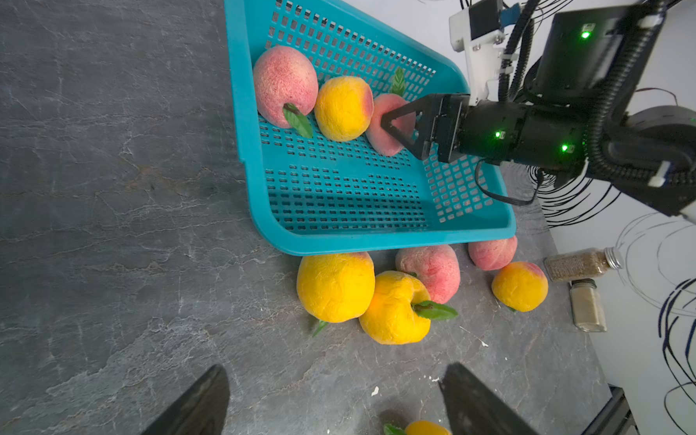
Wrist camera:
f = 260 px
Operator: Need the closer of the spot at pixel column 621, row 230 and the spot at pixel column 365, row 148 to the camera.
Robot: The spot at pixel column 365, row 148
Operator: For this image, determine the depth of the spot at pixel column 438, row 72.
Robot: About 0.412 meters
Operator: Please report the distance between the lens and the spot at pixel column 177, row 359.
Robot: About 0.198 meters
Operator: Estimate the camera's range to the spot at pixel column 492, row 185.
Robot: About 0.382 meters
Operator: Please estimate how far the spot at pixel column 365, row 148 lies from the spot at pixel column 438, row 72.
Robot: About 0.156 meters
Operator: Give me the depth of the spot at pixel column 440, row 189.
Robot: About 0.429 meters
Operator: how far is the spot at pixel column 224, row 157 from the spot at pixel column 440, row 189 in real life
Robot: About 0.319 meters
